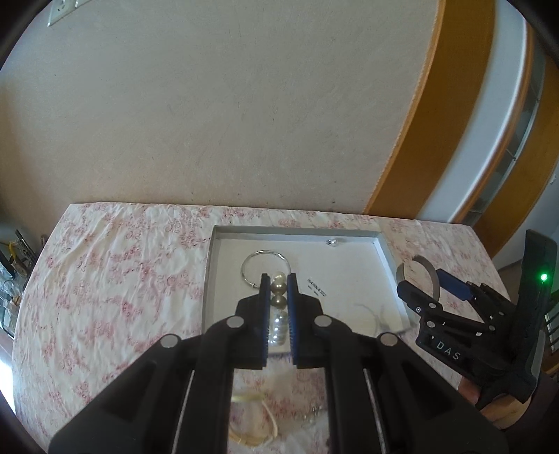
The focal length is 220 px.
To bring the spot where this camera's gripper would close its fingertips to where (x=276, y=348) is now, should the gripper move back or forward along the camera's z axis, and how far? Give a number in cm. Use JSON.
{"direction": "forward", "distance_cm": 10.3}

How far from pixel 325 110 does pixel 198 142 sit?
0.210 metres

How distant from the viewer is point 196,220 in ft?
1.187

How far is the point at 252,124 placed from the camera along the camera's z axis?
30.6 cm

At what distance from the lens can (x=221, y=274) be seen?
0.297 meters

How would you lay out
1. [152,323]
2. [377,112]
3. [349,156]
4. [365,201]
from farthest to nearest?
[365,201] > [349,156] > [377,112] > [152,323]

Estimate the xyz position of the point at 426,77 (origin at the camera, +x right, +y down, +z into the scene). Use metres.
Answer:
(0.249, -0.254, 0.227)

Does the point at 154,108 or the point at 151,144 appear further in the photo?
the point at 151,144

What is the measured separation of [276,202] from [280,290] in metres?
0.318

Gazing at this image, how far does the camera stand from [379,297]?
1.001 ft

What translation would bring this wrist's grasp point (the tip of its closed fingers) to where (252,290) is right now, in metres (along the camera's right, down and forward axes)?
(-0.036, 0.051, 0.157)

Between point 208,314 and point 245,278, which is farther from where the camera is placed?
point 245,278

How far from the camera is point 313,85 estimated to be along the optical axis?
0.264m

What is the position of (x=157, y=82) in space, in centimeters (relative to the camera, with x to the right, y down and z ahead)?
(-18.0, -21.7, 22.7)

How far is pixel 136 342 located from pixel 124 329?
0.026 meters

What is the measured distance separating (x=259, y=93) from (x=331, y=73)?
0.113 m

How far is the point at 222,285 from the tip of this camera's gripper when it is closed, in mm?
180

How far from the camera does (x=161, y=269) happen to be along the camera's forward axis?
284 mm

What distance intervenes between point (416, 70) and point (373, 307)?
403mm

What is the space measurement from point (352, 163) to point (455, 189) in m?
0.356

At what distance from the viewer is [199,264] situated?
0.303 meters

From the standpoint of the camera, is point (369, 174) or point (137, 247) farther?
point (369, 174)

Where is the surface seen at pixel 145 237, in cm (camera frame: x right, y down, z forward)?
(-22.8, 1.6, 31.8)

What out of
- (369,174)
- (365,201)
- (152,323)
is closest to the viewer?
(152,323)

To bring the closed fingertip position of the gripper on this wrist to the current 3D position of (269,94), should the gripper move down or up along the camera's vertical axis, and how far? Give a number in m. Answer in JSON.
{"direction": "up", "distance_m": 0.230}

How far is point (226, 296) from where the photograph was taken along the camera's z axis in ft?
0.904

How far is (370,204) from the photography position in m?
0.444
